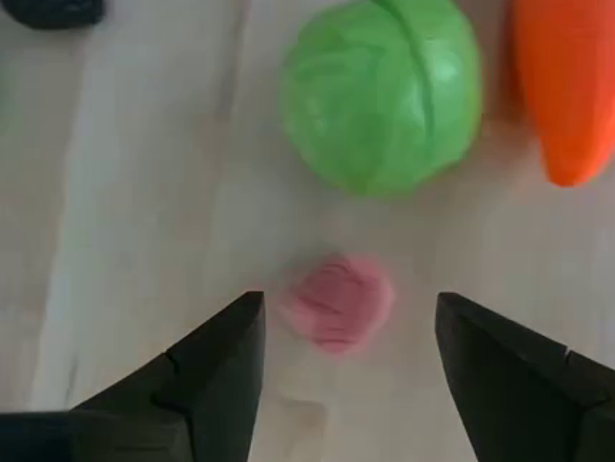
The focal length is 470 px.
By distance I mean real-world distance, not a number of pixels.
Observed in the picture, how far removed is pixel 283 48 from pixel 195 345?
99 mm

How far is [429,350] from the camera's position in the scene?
0.454ft

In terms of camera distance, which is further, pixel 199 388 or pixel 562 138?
pixel 562 138

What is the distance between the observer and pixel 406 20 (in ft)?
0.330

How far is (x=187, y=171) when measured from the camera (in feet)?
0.467

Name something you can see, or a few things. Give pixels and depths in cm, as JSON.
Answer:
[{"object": "green cabbage", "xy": [382, 86], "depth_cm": 10.0}, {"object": "orange carrot", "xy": [594, 62], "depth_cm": 10.7}]

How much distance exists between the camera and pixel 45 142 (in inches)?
5.68

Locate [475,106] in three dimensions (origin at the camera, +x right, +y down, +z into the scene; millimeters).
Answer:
(40, -29, 109)

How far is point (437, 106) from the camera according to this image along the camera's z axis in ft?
0.335

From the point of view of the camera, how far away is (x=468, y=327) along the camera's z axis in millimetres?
88

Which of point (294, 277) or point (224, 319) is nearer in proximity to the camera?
point (224, 319)

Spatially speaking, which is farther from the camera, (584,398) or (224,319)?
(224,319)

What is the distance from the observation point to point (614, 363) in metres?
0.136

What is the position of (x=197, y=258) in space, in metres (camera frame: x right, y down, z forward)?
(-0.033, 0.009, 0.142)

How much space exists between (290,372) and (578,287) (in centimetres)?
9.0

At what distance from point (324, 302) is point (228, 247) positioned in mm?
35

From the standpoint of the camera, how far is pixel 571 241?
0.137m

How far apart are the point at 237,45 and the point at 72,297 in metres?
0.092
